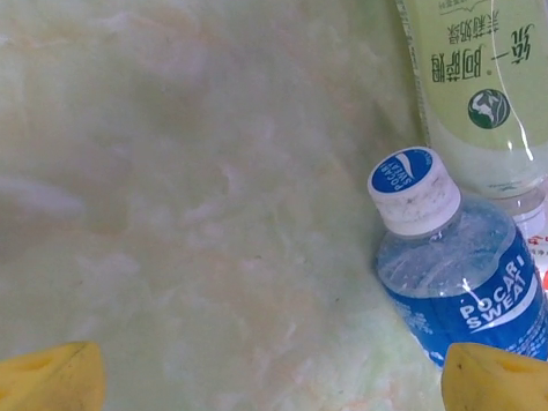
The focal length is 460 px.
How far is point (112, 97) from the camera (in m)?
0.13
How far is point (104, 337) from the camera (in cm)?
13.1
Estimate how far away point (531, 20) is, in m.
0.17
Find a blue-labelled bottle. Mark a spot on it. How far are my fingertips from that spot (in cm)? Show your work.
Where the fingertips would meet: pixel (272, 336), depth ≈ 9.5 cm
Blue-labelled bottle: pixel (458, 275), depth ≈ 17.4 cm
Ahead = object depth − fingertip depth = 17.4 − 9.5 = 7.9 cm
Right of the fingertips ≈ 7.3 cm
Down from the fingertips ≈ 0.1 cm
Straight-line distance = √(ahead² + right² + down²) = √(7.9² + 7.3² + 0.1²) = 10.8 cm
